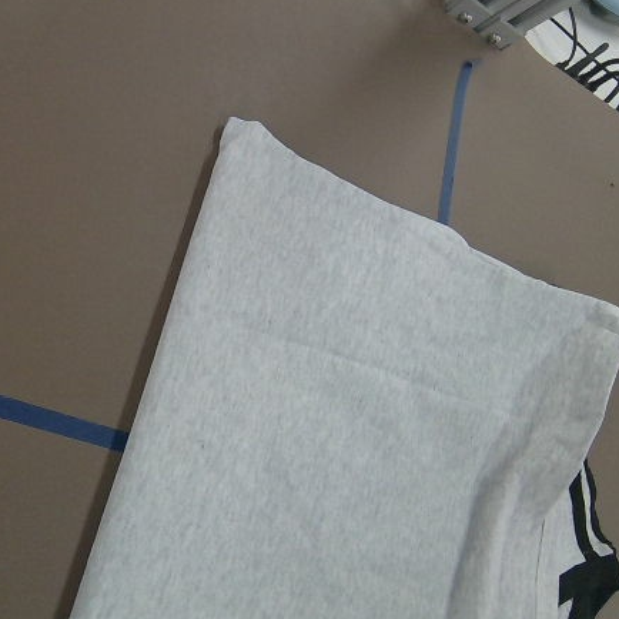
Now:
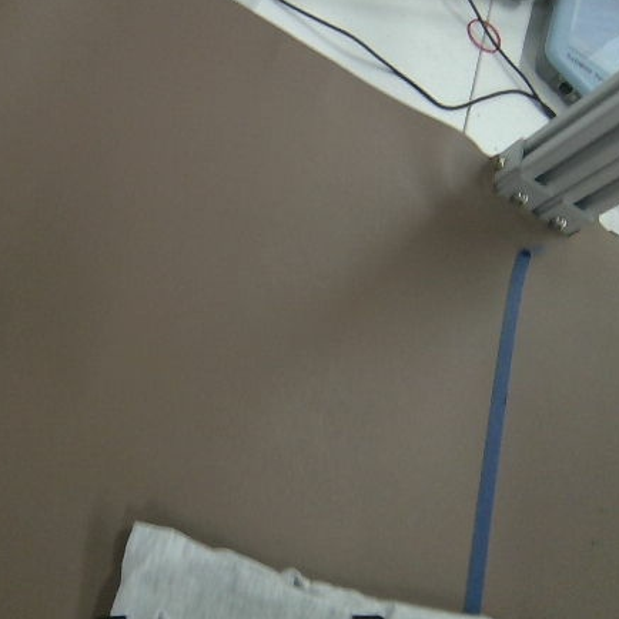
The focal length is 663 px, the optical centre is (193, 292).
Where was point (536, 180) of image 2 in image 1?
[480, 1]
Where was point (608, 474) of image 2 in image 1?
[523, 237]
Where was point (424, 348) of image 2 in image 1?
[393, 142]
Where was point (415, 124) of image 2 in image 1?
out of view
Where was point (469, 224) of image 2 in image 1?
[426, 39]
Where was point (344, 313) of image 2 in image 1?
[333, 113]
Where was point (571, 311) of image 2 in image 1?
[501, 113]
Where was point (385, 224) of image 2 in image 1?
[361, 38]
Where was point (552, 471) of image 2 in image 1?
[484, 235]
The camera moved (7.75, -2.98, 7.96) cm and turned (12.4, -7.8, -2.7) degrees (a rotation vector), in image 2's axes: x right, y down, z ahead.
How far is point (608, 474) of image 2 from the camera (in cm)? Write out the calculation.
Match in image 1: (523, 237)
Lens distortion: small
Without the rotation = (523, 237) rotated by (-12.4, 7.8, 2.7) degrees = (647, 402)
Parallax in y = 402 - 474 = -72 px
Pixels from centre = 402 - 292 = 110 px
Depth = (focal length * move down - pixels from centre * move ahead) / parallax = (663 * (-2.98) - 110 * 7.96) / (-72) = (-1975.74 - 875.6) / (-72) = -2851.34 / (-72) = 39.6 cm
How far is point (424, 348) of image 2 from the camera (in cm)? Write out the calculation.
Match in image 1: (393, 142)
Lens distortion: small
Without the rotation = (393, 142) rotated by (-12.4, 7.8, 2.7) degrees = (494, 296)
Parallax in x = 494 - 424 = 70 px
Pixels from centre = 494 - 193 = 301 px
Depth = (focal length * move right - pixels from centre * move ahead) / parallax = (663 * 7.75 - 301 * 7.96) / 70 = (5138.25 - 2395.96) / 70 = 2742.29 / 70 = 39.2 cm
